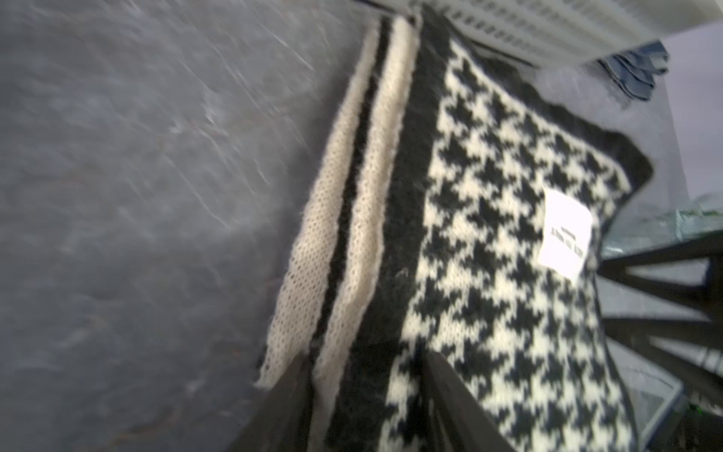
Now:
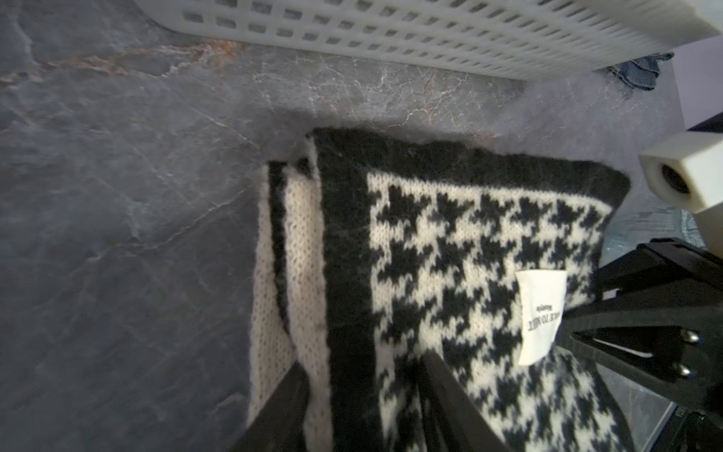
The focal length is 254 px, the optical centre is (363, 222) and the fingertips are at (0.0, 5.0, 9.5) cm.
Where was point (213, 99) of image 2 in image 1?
[279, 22]
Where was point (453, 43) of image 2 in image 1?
[485, 2]
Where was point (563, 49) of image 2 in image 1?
[578, 23]
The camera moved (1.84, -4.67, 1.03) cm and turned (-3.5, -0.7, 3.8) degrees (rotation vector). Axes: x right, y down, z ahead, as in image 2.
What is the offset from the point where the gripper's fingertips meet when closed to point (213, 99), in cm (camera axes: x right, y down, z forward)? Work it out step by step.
Same point in image 1: (279, 22)
Lens distortion: small
With the camera's turn undone = (279, 22) rotated by (3.5, 0.7, -3.8) degrees = (264, 3)
Disparity in y = 3 − 99 = -96 px
Pixels from centre = 3 − 222 = -219 px
Depth = (focal length × move down − pixels from centre × move ahead) / disparity = (254 × (-4.67) − (-219) × 1.03) / (-96) = (-1186.18 − (-225.57)) / (-96) = -960.61 / (-96) = 10.0 cm
Right of the camera ≈ -5.9 cm
Down from the camera ≈ -4.6 cm
Offset = (right, down, depth) − fingertips = (-5.9, -4.6, 10.0) − (0.0, 5.0, 9.5) = (-5.9, -9.6, 0.5) cm
Between the fingers? no
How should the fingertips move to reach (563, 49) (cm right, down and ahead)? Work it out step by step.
Same point in image 1: (578, 23)
Lens distortion: small
With the camera's turn undone = (578, 23) rotated by (3.5, 0.7, -3.8) degrees = (580, -21)
Disparity in y = -21 − 49 = -70 px
Pixels from centre = -21 − 222 = -243 px
Depth = (focal length × move down − pixels from centre × move ahead) / disparity = (254 × (-4.67) − (-243) × 1.03) / (-70) = (-1186.18 − (-250.29)) / (-70) = -935.89 / (-70) = 13.4 cm
Right of the camera ≈ 10.6 cm
Down from the camera ≈ -8.6 cm
Offset = (right, down, depth) − fingertips = (10.6, -8.6, 13.4) − (0.0, 5.0, 9.5) = (10.6, -13.6, 3.9) cm
Between the fingers? no
